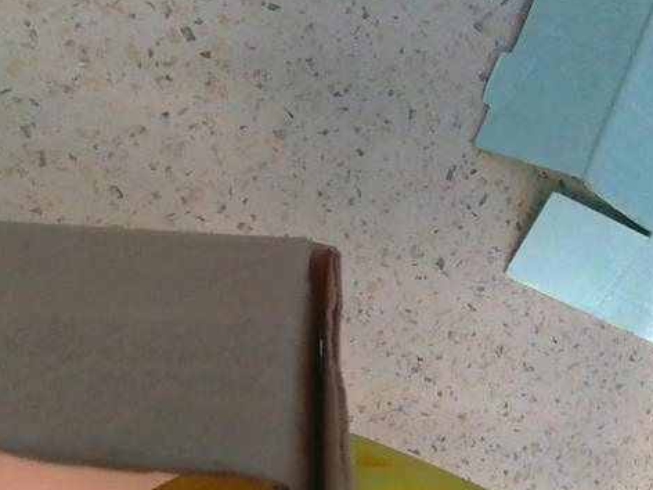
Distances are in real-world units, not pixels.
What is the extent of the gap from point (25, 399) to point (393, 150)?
5.80 inches

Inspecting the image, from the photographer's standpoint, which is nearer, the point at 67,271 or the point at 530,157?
the point at 67,271

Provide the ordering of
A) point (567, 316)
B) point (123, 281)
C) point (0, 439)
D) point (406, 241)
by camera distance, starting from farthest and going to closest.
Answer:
point (567, 316) > point (406, 241) > point (123, 281) > point (0, 439)

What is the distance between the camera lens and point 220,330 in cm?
7.0

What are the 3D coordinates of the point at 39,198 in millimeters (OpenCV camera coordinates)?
(-82, -13, 151)

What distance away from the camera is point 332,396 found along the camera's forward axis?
74 millimetres

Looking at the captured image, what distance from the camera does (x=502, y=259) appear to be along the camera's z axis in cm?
20.1

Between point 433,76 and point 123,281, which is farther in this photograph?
point 433,76

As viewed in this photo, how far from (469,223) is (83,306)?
15.1cm

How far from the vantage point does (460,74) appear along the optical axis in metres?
0.192

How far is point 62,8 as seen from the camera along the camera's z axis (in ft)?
0.496

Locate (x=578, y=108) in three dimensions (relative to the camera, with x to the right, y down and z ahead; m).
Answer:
(0.084, -0.046, 0.185)

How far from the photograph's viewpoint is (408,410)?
19.2 centimetres

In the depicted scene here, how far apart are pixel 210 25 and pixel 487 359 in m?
0.149

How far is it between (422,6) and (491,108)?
43mm

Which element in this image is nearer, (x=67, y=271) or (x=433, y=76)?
(x=67, y=271)

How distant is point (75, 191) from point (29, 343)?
10.0cm

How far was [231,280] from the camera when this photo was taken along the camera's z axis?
7.8 centimetres

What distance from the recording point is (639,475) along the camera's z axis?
0.229 meters

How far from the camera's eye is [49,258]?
8.0cm

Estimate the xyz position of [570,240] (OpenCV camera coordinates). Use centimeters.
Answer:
(8.9, -0.2, 20.1)

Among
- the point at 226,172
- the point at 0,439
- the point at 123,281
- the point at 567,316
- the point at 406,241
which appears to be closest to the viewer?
the point at 0,439

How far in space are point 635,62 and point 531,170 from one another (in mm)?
47
